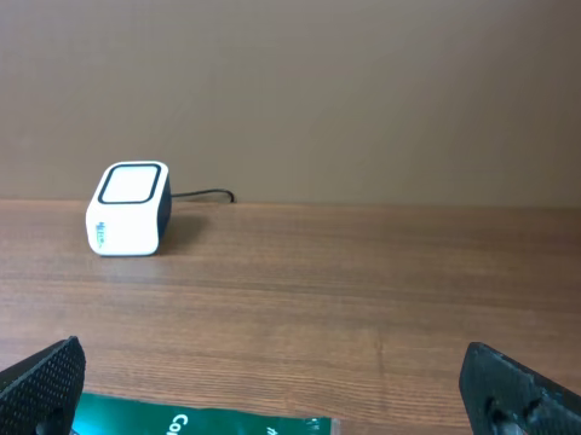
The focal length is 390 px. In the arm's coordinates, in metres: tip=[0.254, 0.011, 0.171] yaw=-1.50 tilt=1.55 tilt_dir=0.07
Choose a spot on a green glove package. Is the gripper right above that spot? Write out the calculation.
Green glove package: pixel (110, 416)
Spot straight below the gripper: below the image
Gap right in the image ≈ -0.119 m
Gap up in the image ≈ 0.118 m
Image right, in the arm's axes = (cos(yaw), sin(yaw)) = (cos(-1.50), sin(-1.50)) = (0.071, -0.997)
Image up, in the arm's axes = (-sin(yaw), cos(yaw)) = (0.997, 0.071)
Move = gap right · image right + gap up · image up = -0.119 · (0.071, -0.997) + 0.118 · (0.997, 0.071) = (0.109, 0.127) m
Target = tip + move = (0.254, 0.011) + (0.109, 0.127) = (0.363, 0.138) m
Length of the move = √(0.109² + 0.127²) = 0.167 m
Lined up (within 0.02 m)? 0.167 ≥ 0.02, so no
